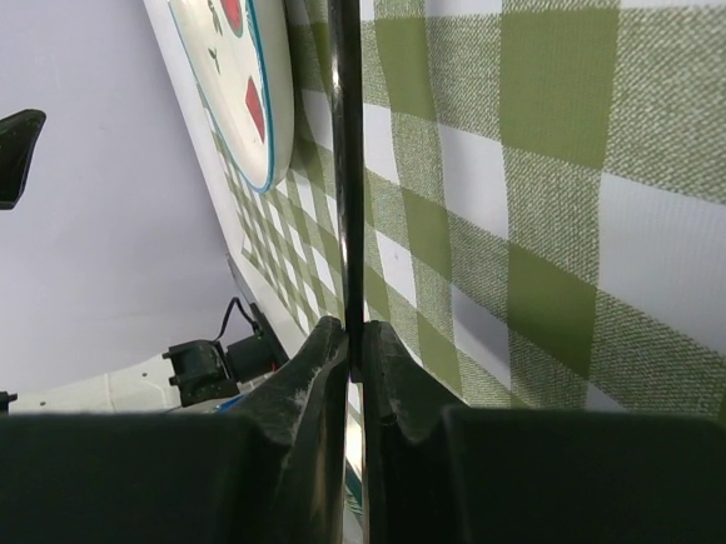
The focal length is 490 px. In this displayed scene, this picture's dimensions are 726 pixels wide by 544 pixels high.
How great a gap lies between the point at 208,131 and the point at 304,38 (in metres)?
0.413

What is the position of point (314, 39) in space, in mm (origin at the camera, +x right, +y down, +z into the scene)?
(-17, -81, 170)

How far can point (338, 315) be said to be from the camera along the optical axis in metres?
0.293

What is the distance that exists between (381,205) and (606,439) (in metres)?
0.145

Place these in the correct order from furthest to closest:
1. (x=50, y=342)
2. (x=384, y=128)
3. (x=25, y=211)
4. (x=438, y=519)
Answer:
(x=50, y=342)
(x=25, y=211)
(x=384, y=128)
(x=438, y=519)

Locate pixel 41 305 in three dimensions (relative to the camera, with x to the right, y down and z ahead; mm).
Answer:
(-564, 59, 859)

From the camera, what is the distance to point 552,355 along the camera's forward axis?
112 mm

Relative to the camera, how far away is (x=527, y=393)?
0.129 meters

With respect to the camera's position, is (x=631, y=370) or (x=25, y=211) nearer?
(x=631, y=370)

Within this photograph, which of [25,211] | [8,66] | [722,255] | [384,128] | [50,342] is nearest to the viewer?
[722,255]

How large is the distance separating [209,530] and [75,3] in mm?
901

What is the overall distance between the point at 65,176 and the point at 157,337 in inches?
13.64

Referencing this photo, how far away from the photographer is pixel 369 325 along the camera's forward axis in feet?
0.423

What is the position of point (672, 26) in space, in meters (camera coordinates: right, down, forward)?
(0.040, -0.032, 0.062)

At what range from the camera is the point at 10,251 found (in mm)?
804

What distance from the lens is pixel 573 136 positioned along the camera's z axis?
0.272 ft

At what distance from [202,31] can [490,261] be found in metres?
0.272

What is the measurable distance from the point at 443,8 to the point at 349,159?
0.122 feet

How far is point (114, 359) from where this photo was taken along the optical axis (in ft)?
3.140

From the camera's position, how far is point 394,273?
0.184 meters

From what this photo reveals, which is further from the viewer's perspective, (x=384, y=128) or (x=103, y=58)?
(x=103, y=58)

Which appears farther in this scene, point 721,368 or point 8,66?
point 8,66

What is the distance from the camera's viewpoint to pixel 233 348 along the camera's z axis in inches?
28.53
